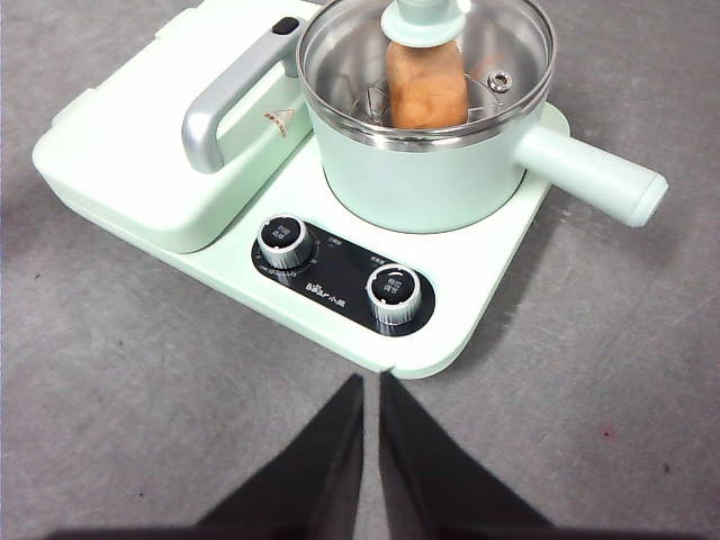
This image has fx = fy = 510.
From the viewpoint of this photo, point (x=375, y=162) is 29.8 cm away.
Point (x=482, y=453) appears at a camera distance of 32.4 cm.
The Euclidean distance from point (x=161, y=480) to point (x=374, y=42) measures 32.6 cm.
